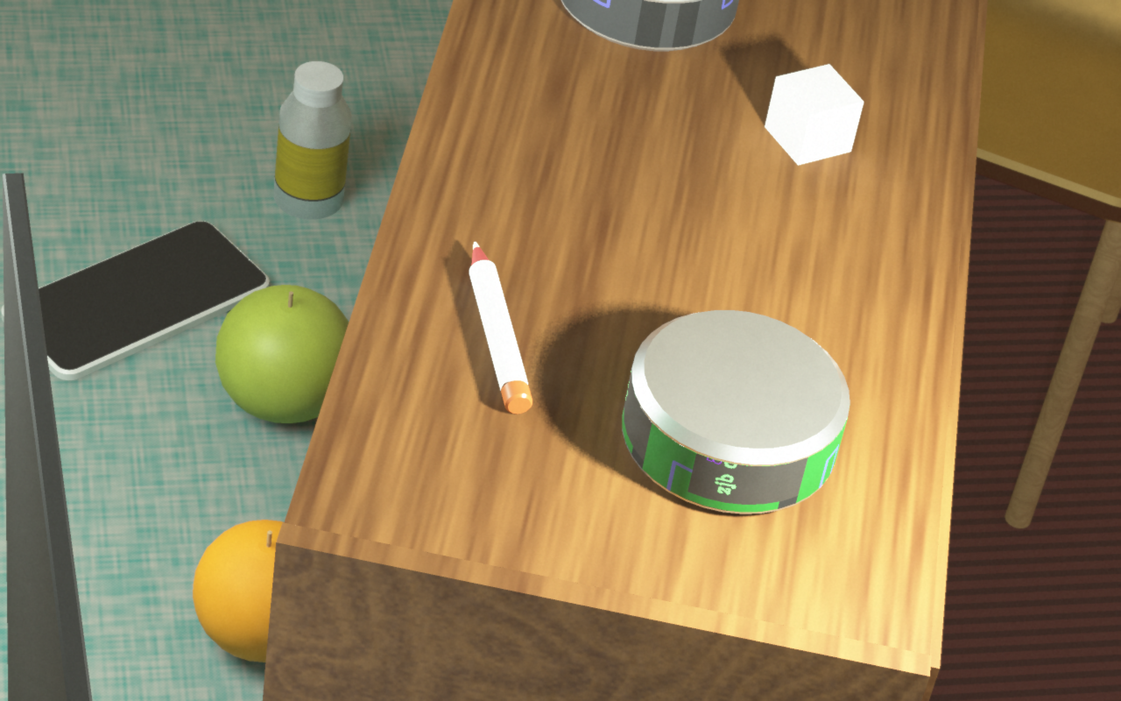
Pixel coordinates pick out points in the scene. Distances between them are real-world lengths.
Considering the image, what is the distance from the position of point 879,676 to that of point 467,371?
0.207 m

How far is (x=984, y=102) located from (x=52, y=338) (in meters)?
1.364

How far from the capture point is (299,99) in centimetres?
170.7

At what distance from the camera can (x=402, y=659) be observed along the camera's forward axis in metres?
1.049

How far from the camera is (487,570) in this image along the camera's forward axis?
1.020 meters

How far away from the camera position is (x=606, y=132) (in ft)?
4.004

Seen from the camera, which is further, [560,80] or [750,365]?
[560,80]

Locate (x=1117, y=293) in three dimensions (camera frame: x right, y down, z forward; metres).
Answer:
(0.648, -0.066, 3.227)

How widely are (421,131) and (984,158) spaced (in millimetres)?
1580

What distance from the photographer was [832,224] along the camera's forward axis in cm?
119.4

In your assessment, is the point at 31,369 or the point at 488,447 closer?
the point at 31,369

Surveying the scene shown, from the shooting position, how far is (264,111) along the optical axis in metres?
1.831

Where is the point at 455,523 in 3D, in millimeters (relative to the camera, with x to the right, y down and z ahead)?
(-39, 65, 1036)

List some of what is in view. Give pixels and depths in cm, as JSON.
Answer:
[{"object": "phone", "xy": [143, 298], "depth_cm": 167.2}, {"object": "bottle", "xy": [313, 144], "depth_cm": 171.6}]

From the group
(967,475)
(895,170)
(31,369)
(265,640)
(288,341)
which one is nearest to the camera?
(31,369)

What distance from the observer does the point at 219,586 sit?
4.746 feet

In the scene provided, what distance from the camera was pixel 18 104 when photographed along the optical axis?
5.918 feet

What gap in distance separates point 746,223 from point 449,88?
149mm
